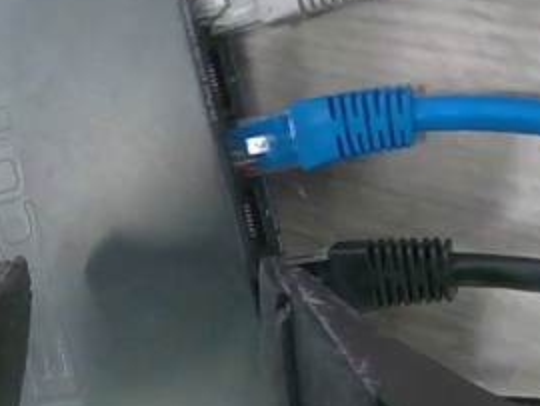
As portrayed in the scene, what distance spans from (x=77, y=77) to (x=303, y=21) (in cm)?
4.9

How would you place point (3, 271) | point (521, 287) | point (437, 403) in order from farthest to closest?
point (521, 287) → point (3, 271) → point (437, 403)

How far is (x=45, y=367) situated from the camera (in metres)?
0.167

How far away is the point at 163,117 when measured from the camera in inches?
5.97

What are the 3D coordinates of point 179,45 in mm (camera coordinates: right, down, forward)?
(-18, -30, 149)

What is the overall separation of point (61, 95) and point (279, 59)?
0.047m

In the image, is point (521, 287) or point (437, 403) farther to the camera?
point (521, 287)

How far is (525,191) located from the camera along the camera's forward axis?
15.9 centimetres

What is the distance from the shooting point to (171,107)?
151 millimetres

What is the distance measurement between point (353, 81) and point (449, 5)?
0.023 metres

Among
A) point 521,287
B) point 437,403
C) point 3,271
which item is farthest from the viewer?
point 521,287

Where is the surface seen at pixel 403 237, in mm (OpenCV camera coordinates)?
(27, 7, 167)

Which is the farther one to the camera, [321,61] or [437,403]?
[321,61]

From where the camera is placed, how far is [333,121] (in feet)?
0.504

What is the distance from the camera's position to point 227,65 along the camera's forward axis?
0.553 ft

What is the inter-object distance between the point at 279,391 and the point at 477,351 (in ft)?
0.171

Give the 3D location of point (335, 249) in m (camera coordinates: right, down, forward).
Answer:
(0.012, 0.009, 0.158)

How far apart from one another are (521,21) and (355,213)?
49mm

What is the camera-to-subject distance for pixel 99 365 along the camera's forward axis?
0.163m

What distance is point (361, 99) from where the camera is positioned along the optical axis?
15.4cm

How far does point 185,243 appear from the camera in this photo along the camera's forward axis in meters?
0.154

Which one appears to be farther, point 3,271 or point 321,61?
point 321,61
